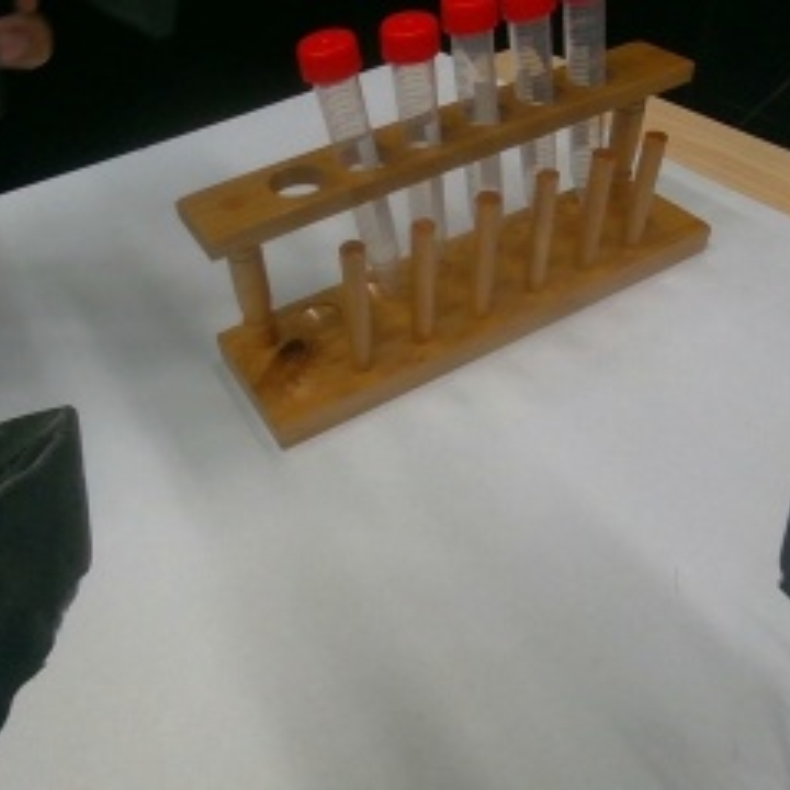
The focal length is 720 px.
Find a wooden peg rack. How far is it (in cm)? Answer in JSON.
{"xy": [324, 353], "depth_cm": 30.9}
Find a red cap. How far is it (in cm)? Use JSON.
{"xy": [330, 57], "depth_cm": 25.1}
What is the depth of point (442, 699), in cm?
21.8
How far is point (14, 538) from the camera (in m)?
0.072
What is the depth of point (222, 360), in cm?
33.5
